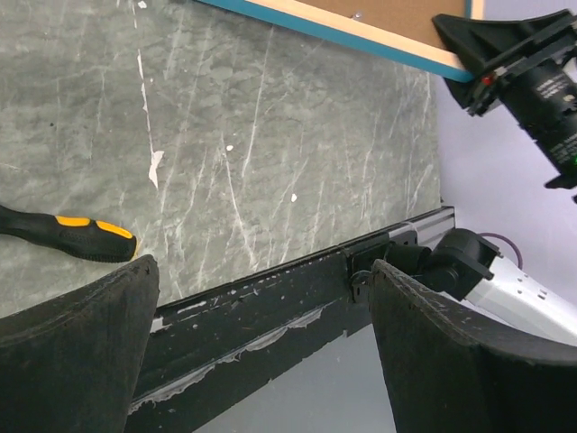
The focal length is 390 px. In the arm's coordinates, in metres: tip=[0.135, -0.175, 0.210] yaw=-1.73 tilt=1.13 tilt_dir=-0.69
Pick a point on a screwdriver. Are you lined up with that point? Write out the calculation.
Screwdriver: pixel (96, 241)
Where the gripper would land if lowered straight down: (86, 243)
Error right in the picture ≈ 0.007 m
Error up in the picture ≈ 0.001 m
Picture right, in the arm's axes = (cos(yaw), sin(yaw)) = (cos(-1.73), sin(-1.73)) = (-0.159, -0.987)
Picture up, in the arm's axes = (-sin(yaw), cos(yaw)) = (0.987, -0.159)
Move = error right * picture right + error up * picture up = 0.007 * (-0.159, -0.987) + 0.001 * (0.987, -0.159) = (0.000, -0.007) m
Target = tip + move = (0.135, -0.175) + (0.000, -0.007) = (0.135, -0.182) m
Length of the move = sqrt(0.000^2 + (-0.007)^2) = 0.007 m
Lined up (within 0.02 m)? 0.007 < 0.02, so yes
